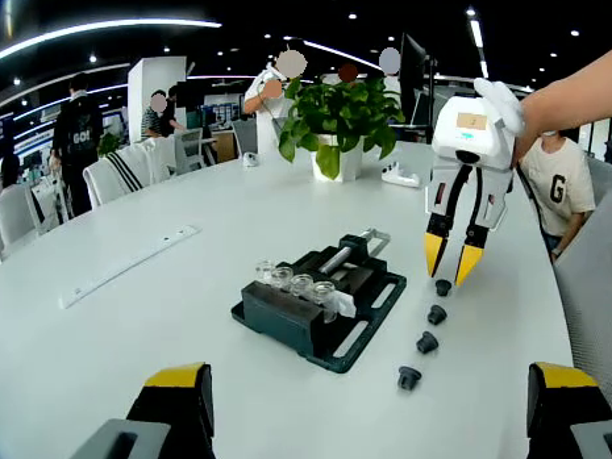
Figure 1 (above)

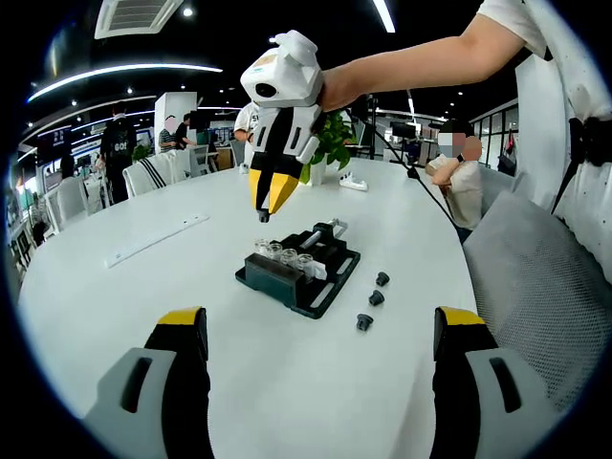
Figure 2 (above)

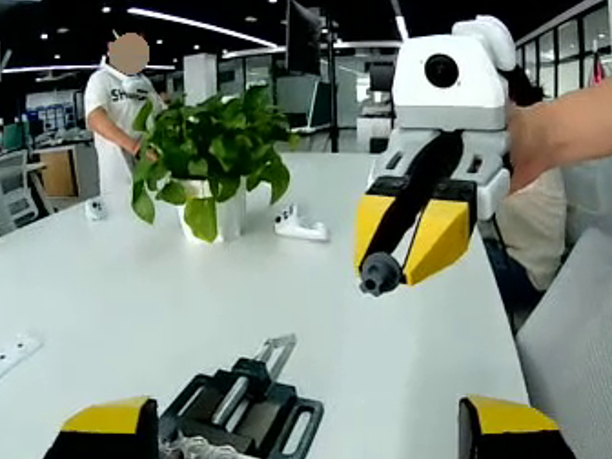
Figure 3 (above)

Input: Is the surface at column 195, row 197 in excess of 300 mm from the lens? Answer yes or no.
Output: Yes.
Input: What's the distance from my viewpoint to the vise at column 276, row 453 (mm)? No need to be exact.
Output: 277 mm.
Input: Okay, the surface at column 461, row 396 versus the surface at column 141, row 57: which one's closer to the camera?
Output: The surface at column 461, row 396.
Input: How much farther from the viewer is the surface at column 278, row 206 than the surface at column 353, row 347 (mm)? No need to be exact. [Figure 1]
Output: 383 mm.
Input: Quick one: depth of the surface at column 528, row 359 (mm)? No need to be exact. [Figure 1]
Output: 169 mm.
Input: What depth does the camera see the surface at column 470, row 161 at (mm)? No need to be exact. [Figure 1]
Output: 204 mm.
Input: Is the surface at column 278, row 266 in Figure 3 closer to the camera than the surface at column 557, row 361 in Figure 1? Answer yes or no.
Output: No.
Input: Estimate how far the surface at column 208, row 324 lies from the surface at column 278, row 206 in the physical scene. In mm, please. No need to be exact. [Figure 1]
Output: 369 mm.
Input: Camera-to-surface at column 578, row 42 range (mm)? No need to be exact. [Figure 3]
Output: 3170 mm.
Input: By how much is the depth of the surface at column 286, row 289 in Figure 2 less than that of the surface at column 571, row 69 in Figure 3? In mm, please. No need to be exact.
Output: 3319 mm.
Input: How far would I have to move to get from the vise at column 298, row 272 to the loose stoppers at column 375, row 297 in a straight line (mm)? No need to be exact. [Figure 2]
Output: 99 mm.
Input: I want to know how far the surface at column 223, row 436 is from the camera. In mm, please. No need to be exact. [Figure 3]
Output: 251 mm.
